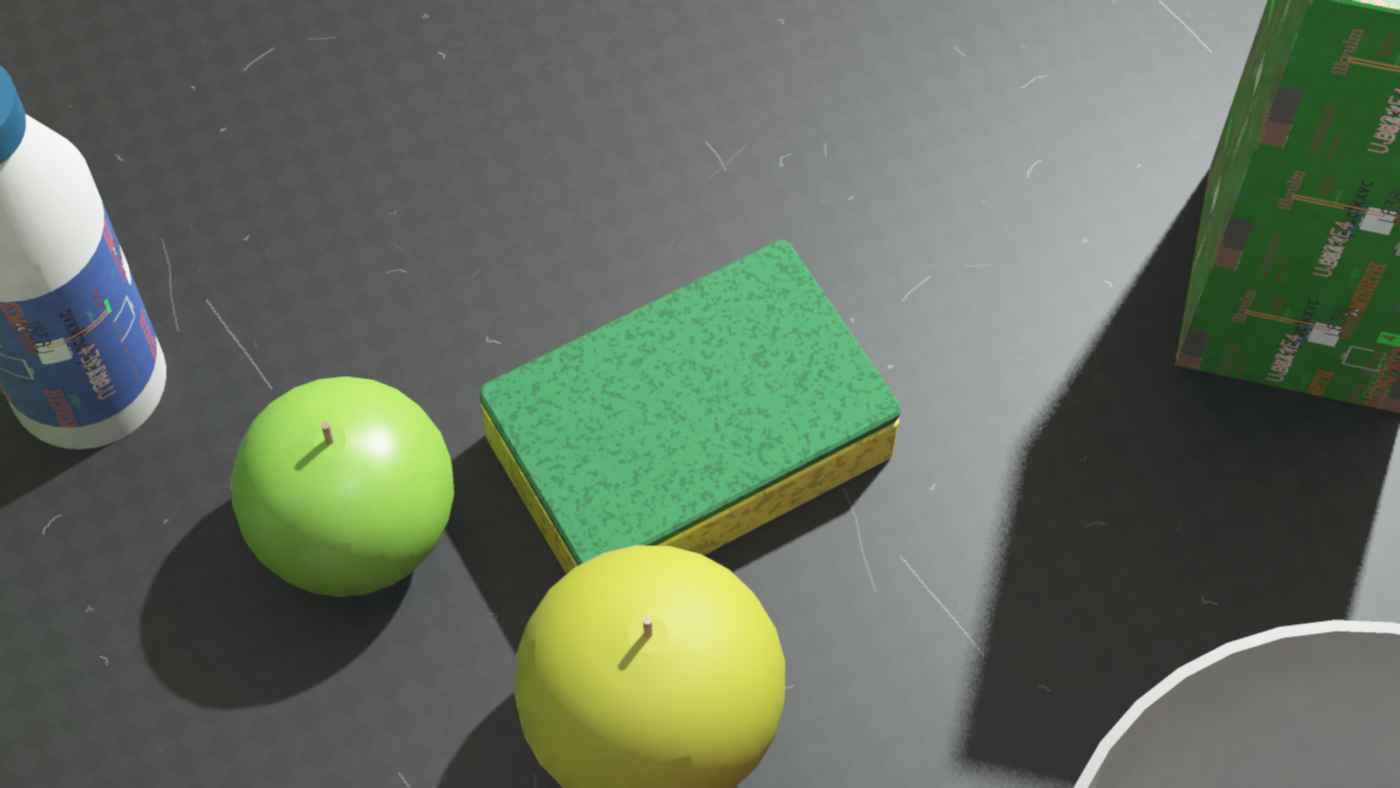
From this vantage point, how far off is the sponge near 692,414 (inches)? 28.9 in
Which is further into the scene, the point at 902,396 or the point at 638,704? The point at 902,396
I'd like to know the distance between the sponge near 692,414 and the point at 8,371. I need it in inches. 8.0 in
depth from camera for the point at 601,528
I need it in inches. 28.2 in
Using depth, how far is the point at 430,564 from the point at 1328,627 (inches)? 10.6 in
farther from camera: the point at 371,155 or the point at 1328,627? The point at 371,155
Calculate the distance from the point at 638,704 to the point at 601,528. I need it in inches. 3.1 in
